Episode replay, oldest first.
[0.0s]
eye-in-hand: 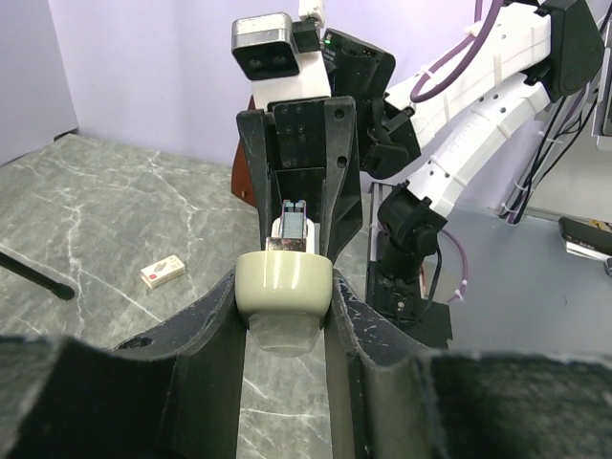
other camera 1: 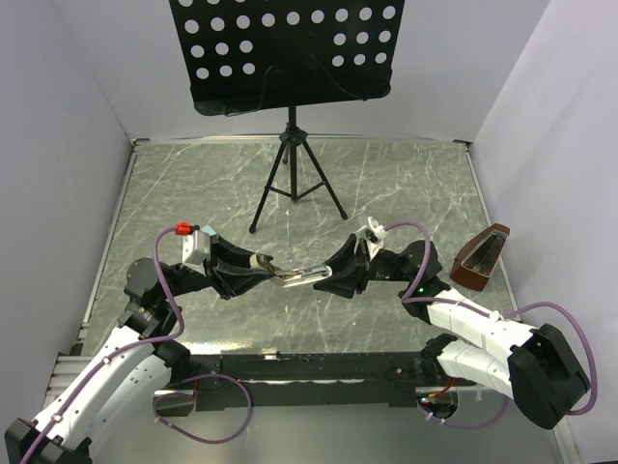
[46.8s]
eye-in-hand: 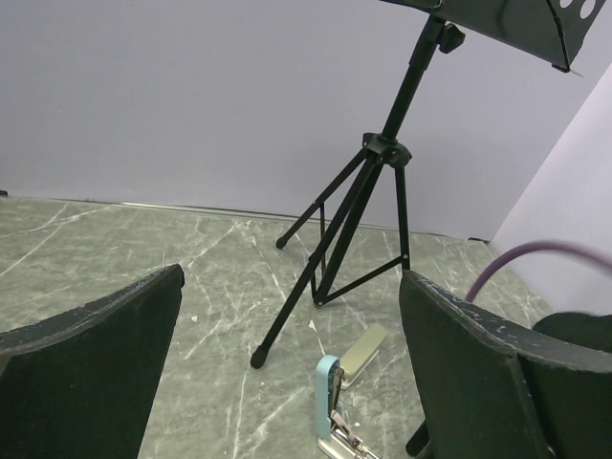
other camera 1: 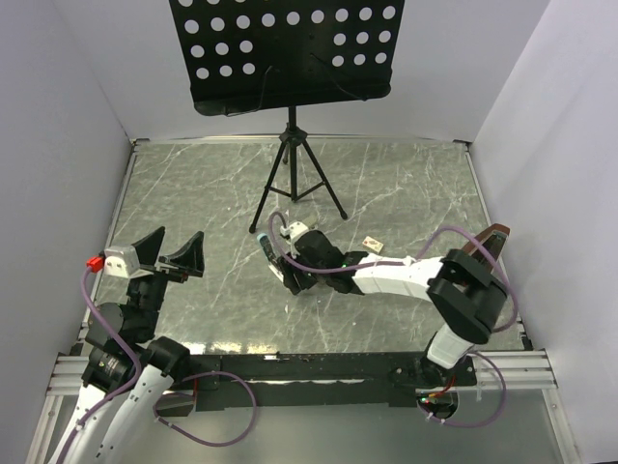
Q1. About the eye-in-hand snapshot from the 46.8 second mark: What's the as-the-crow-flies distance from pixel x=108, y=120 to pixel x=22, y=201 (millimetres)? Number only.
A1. 202

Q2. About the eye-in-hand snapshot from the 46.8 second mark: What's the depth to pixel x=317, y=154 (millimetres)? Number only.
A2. 764

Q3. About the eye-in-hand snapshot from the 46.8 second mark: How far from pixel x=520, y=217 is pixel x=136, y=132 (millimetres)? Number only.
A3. 927

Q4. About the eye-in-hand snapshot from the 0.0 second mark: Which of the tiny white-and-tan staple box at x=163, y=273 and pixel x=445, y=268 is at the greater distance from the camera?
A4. pixel x=445, y=268

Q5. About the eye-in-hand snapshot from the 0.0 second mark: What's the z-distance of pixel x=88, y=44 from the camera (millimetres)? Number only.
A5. 772

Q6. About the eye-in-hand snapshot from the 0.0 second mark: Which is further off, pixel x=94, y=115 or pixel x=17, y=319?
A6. pixel x=94, y=115

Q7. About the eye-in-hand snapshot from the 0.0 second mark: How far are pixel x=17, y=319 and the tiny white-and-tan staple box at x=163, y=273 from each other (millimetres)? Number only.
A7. 177

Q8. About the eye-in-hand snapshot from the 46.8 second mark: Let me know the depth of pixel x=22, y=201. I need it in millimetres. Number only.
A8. 628

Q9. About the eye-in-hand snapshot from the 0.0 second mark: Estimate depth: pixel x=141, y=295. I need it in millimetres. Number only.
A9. 512

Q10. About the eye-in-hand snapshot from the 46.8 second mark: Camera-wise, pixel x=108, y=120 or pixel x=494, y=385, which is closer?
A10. pixel x=494, y=385

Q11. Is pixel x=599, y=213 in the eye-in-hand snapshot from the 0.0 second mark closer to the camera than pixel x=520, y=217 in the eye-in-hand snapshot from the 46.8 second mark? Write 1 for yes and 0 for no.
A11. 1

